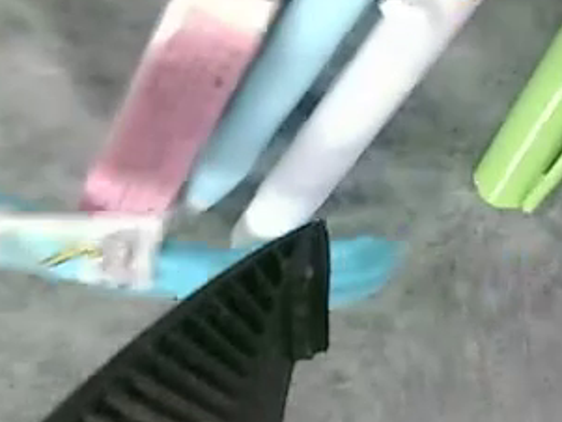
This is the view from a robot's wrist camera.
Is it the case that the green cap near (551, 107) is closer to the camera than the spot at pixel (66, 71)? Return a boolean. true
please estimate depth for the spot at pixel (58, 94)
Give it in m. ~0.171 metres
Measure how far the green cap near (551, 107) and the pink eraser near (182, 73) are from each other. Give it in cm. ~6.6 centimetres
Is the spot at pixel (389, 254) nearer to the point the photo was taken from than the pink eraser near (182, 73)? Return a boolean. false
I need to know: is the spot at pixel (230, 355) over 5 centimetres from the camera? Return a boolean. true
